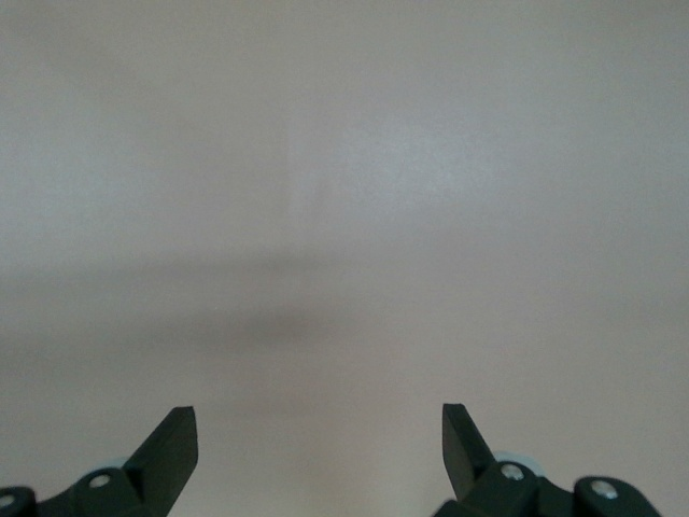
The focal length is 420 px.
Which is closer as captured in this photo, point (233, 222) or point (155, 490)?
point (155, 490)

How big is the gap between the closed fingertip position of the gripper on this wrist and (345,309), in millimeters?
444

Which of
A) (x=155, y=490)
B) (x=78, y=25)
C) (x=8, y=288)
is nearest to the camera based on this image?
(x=155, y=490)

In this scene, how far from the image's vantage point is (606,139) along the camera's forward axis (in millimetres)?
568

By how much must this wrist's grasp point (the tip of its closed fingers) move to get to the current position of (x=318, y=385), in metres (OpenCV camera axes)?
(-0.033, 0.127, 0.459)

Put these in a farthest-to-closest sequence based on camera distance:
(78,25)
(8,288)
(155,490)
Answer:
(8,288), (78,25), (155,490)

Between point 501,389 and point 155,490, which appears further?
point 501,389

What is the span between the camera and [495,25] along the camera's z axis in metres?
0.55

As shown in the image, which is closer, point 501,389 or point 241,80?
point 241,80

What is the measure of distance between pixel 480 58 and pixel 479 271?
29.0cm

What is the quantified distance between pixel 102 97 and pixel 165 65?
3.88 inches

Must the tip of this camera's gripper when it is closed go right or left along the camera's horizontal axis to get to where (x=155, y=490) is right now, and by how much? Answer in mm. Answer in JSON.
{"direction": "left", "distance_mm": 44}

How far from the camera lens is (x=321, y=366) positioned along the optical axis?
61.9cm

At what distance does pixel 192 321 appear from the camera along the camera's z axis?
61.2 centimetres

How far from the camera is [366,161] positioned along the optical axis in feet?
1.89

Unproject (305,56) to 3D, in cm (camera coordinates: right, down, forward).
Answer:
(-5.6, -27.3, 55.7)

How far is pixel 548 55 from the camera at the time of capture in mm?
553

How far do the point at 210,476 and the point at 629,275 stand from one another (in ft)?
2.29

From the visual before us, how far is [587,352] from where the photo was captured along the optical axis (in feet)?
2.00

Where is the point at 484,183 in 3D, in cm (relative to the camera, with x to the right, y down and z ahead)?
(19.2, -10.7, 58.0)

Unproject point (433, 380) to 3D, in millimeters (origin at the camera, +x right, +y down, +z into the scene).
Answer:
(128, 180, 620)

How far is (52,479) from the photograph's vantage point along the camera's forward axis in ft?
2.13

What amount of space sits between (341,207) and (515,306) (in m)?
0.29

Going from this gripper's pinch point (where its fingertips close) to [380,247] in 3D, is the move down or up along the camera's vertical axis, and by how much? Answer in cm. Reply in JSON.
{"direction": "up", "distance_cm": 7.8}

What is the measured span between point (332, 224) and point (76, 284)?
0.39 meters

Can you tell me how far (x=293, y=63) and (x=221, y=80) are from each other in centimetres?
10.1

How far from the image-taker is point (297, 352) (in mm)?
617
